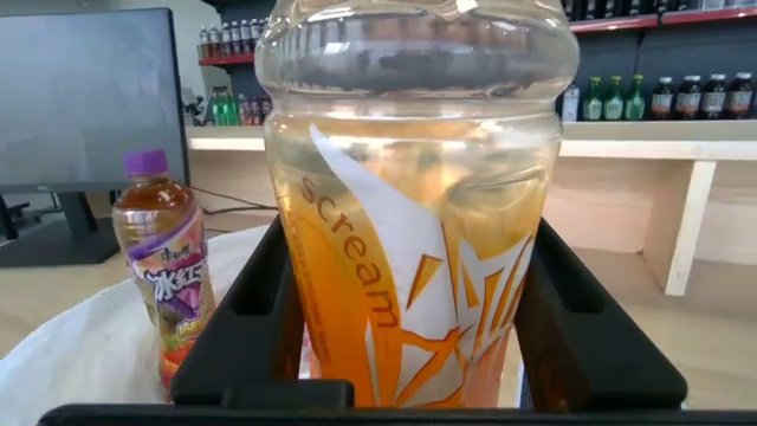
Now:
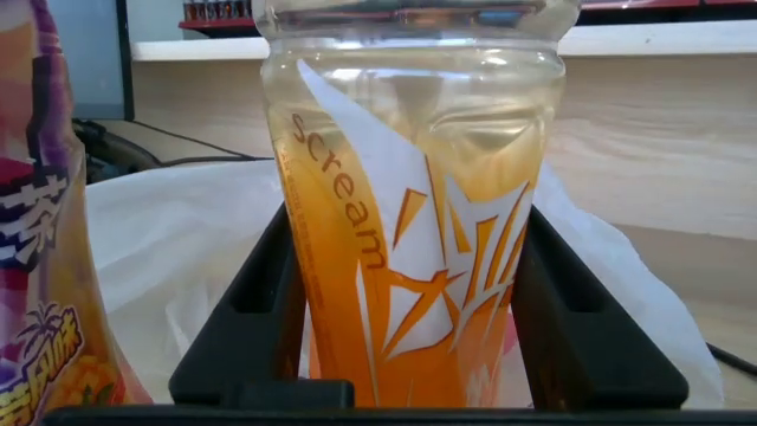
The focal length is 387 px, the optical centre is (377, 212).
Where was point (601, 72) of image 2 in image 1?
hidden
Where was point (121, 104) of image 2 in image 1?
[182, 176]
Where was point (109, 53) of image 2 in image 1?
[174, 145]
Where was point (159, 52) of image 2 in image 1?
[205, 143]
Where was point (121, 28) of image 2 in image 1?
[181, 129]
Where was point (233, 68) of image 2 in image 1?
hidden
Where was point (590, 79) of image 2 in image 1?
hidden
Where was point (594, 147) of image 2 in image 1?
hidden
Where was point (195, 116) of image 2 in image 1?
[227, 172]
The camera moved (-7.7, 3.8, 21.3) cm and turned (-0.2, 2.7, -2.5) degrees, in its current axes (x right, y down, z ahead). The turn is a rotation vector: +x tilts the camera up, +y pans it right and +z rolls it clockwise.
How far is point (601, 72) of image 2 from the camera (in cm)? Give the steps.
In image 1: hidden, so can't triangulate
Estimated depth ~ 36.1 cm
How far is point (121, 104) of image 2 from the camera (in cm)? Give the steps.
In image 1: (182, 176)
Lens distortion: small
Without the rotation = (182, 176) rotated by (0.2, -2.7, 2.5) degrees = (160, 165)
Disparity in y = 165 - 104 = 61 px
Pixels from centre = 165 - 212 = -47 px
Depth = (focal length * move down - pixels from centre * move ahead) / disparity = (387 * 3.8 - (-47) * 21.3) / 61 = (1470.6 - (-1001.1)) / 61 = 2471.7 / 61 = 40.5 cm
